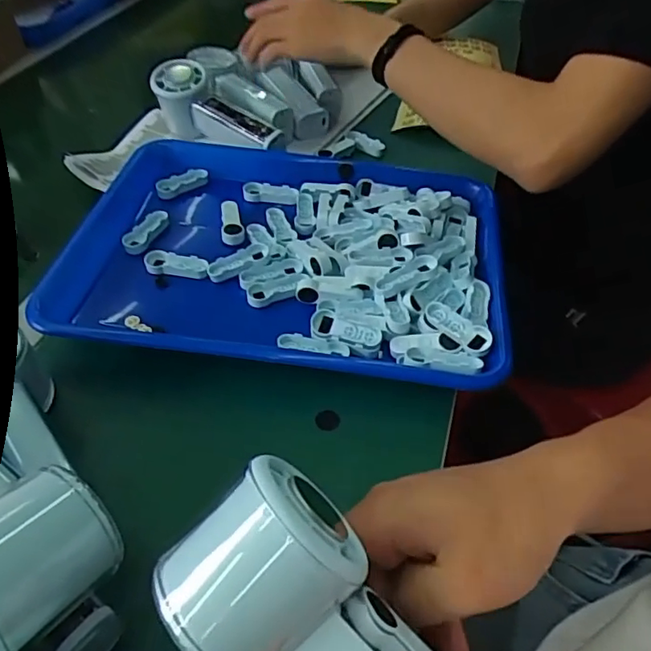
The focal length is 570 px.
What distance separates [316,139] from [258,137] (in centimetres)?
9.1

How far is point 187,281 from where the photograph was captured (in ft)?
1.46

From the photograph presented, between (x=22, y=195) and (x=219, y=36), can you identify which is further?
(x=219, y=36)

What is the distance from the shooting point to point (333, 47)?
0.52 m

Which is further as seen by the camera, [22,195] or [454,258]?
[22,195]

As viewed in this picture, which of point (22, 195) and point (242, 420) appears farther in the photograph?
point (22, 195)

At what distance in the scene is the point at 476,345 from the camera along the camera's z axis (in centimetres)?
38.4

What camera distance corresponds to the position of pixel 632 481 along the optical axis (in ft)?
0.85

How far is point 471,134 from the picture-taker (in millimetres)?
449

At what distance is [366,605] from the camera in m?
0.20

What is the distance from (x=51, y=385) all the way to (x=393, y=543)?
0.889 feet

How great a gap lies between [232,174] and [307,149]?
0.12 metres

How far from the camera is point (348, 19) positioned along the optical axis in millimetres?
503

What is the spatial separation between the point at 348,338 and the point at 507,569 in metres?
0.21

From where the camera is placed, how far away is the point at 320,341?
1.310ft

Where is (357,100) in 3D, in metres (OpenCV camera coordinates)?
(0.037, -0.263, 0.672)

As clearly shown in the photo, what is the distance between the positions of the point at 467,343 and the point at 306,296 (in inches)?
4.84

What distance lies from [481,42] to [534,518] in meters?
0.74

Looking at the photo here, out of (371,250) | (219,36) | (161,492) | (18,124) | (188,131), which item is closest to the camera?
(161,492)

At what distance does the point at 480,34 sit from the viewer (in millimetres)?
798

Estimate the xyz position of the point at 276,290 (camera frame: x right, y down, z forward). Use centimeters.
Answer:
(-3.7, -2.7, 43.7)

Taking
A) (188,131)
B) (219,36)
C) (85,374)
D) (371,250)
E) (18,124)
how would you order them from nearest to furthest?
1. (85,374)
2. (371,250)
3. (188,131)
4. (18,124)
5. (219,36)

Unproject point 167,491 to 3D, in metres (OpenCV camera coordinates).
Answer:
(-0.098, 0.103, 0.357)
